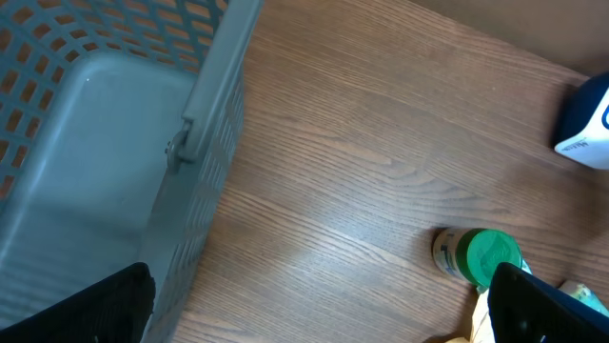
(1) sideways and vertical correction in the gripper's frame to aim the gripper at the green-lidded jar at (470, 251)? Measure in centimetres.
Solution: 15.6 centimetres right, 12.2 centimetres down
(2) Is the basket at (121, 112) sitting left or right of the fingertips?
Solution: left
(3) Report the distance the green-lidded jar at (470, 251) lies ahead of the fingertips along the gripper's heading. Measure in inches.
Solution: around 6.2 inches
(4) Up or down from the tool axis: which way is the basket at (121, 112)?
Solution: down
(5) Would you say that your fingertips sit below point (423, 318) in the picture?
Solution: no
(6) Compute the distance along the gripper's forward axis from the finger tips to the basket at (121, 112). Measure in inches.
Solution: around 13.2 inches
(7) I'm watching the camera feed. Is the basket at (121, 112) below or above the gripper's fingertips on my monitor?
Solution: above
